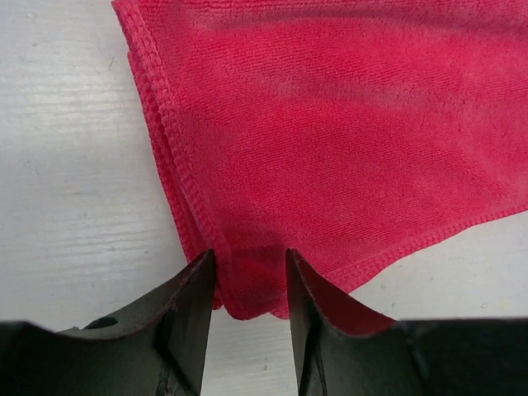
- How far forward, along the gripper's axis, is the cloth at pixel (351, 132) from the tips of the jaws? Answer in a sentence.
- The gripper's remaining advance to be level with the cloth is 52 mm.
- How far to the left or right of where the gripper is pointing is the cloth? Answer in a sentence.
- Compared with the fingertips, the cloth sits off to the side by 50 mm right.
